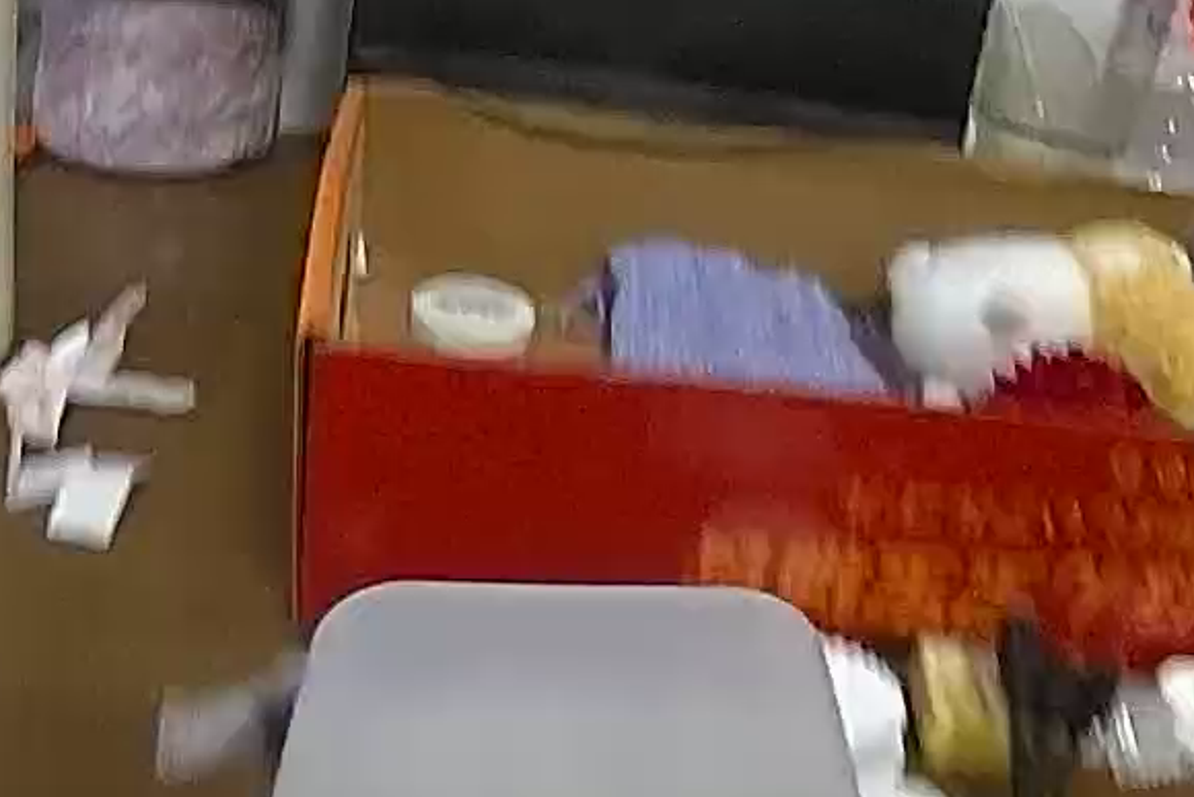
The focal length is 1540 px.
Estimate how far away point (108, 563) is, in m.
0.359
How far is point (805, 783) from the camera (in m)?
0.138
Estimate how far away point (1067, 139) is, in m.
0.681
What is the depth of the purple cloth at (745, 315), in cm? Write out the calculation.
True span ≈ 8.5 cm
Edge pixels: (608, 302), (850, 326)
Apparent span = √((850 − 608)² + (326 − 302)²) = 243 px
Depth = focal length × true span ÷ apparent span = 1540 × 8.5 ÷ 243 = 53.9 cm
